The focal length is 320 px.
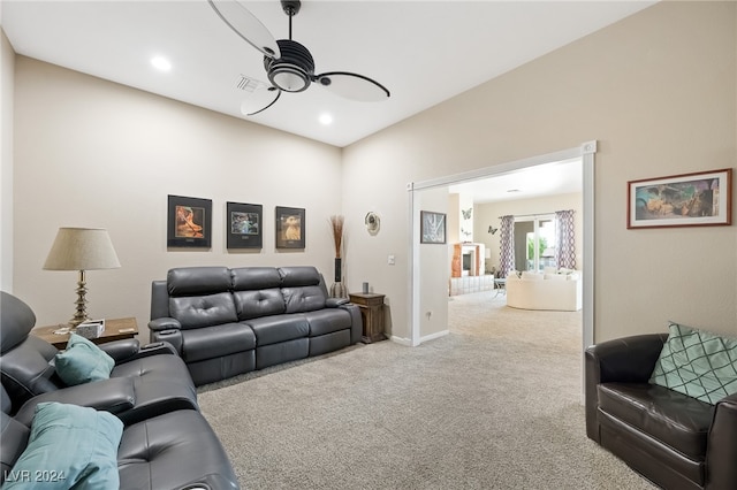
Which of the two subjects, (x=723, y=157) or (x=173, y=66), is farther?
(x=173, y=66)

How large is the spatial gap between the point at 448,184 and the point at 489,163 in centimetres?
63

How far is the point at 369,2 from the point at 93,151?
3.14m

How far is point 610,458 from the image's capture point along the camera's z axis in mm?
1970

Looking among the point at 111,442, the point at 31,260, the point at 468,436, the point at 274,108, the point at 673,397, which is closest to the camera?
the point at 111,442

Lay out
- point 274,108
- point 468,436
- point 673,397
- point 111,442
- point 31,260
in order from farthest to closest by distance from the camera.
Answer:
point 274,108
point 31,260
point 468,436
point 673,397
point 111,442

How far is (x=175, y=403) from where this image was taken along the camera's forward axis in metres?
1.72

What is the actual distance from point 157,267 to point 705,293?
4970mm

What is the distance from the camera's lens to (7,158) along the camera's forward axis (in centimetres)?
279

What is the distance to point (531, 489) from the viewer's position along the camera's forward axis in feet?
5.68

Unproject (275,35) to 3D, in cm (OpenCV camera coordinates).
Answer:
(-78, -176, 266)

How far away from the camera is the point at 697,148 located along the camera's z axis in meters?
2.15

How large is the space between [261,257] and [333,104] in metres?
2.30

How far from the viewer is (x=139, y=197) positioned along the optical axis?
3.59m

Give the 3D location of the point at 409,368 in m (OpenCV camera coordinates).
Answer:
(0.45, 1.37, 3.52)

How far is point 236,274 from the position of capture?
4.02 meters

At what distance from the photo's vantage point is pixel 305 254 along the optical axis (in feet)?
16.5

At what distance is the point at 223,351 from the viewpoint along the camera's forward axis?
10.3ft

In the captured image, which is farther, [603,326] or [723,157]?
[603,326]

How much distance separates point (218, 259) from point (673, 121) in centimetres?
468

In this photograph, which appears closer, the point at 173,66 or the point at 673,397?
the point at 673,397

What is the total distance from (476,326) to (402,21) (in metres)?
4.60

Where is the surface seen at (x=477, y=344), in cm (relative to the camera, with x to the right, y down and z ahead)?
(150, 138, 439)
